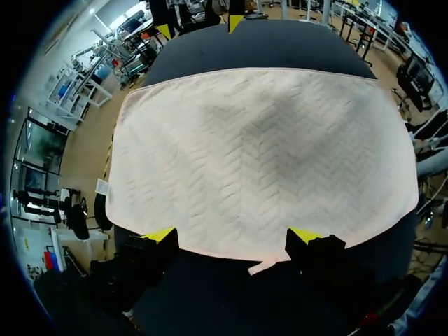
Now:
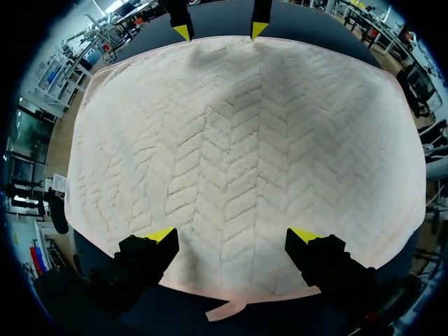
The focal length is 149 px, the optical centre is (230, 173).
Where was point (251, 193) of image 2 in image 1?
[275, 185]
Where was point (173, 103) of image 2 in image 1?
[215, 125]
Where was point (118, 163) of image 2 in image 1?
[173, 169]
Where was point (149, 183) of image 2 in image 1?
[203, 182]
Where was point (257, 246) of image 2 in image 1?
[281, 220]
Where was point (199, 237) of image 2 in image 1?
[243, 216]
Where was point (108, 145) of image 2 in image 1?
[159, 155]
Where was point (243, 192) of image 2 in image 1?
[270, 184]
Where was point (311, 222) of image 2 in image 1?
[315, 203]
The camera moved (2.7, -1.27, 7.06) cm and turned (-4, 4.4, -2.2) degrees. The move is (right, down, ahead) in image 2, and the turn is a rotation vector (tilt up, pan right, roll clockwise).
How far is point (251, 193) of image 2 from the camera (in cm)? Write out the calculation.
Match in image 1: (275, 185)
Lens distortion: small
With the camera's turn undone = (275, 185) rotated by (4, -4.4, 2.2) degrees = (262, 176)
Shift in y = 176 - 193 = -17 px
Pixels from centre = 176 - 173 = 3 px
Depth = (focal length * move down - pixels from centre * move ahead) / shift = (149 * (-1.27) - 3 * 7.06) / (-17) = (-189.23 - 21.18) / (-17) = -210.41 / (-17) = 12.4 cm
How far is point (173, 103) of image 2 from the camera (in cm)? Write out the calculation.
Match in image 1: (215, 125)
Lens distortion: too large to triangulate
Depth ≈ 14.4 cm
